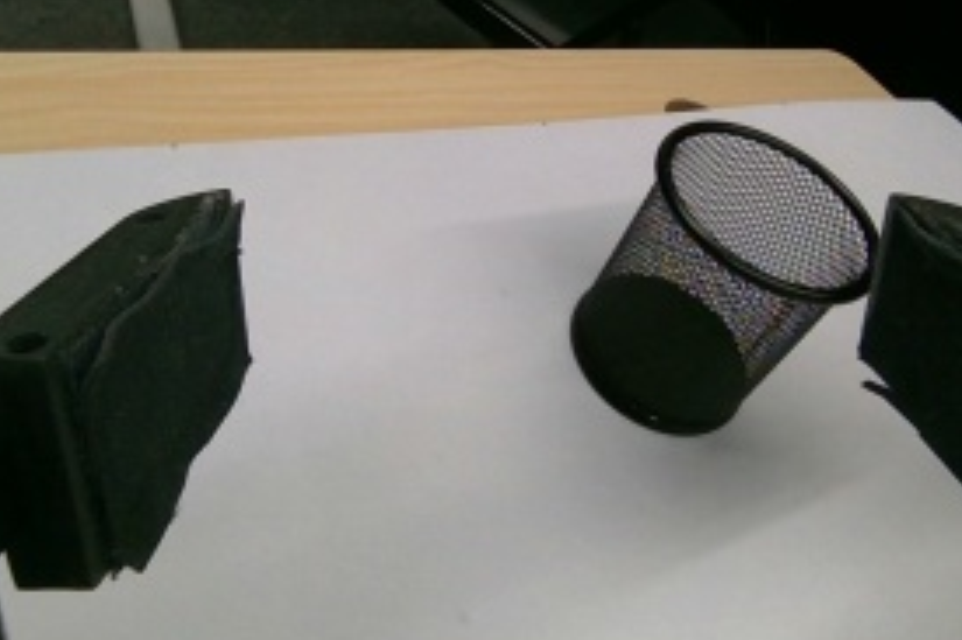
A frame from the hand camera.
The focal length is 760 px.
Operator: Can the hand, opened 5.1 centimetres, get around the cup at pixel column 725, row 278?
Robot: No
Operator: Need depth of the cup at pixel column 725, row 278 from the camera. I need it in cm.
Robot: ~25.6 centimetres
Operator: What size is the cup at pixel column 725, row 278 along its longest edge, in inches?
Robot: ~5.0 inches
